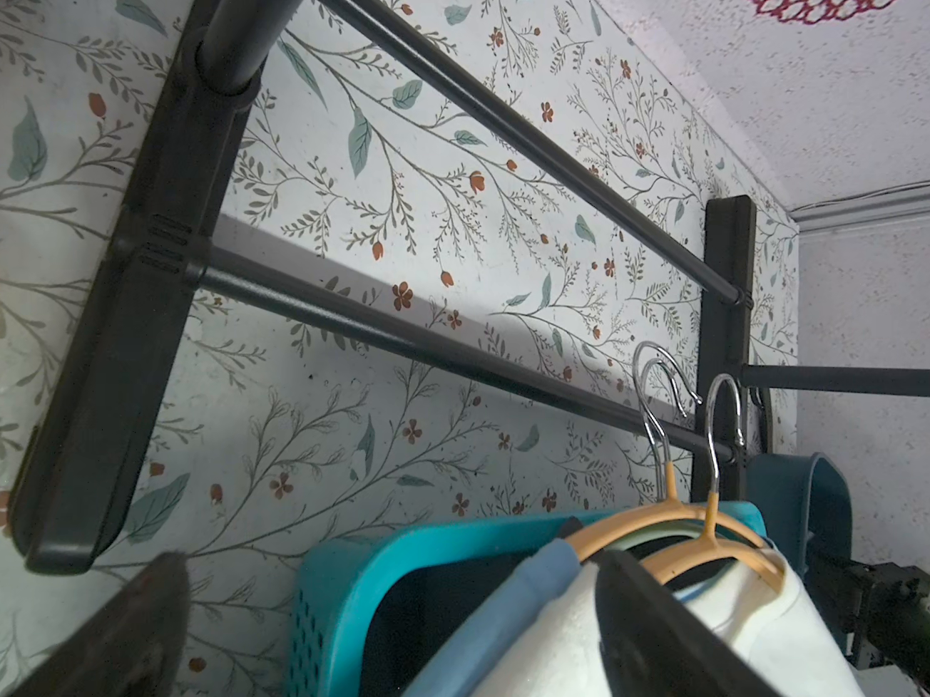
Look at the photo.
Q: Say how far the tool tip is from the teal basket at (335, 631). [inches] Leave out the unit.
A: 2.7
